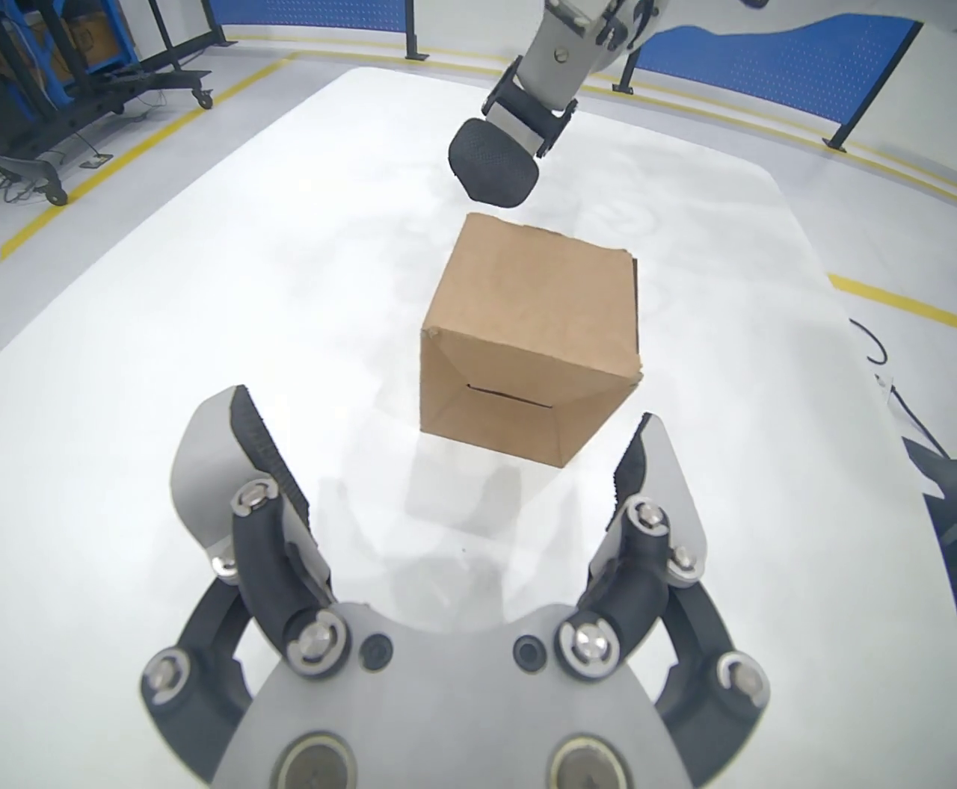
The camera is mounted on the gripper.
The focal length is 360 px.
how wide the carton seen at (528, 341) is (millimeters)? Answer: It's about 80 millimeters across.
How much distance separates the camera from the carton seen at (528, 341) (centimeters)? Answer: I'd say 13.0 centimeters.
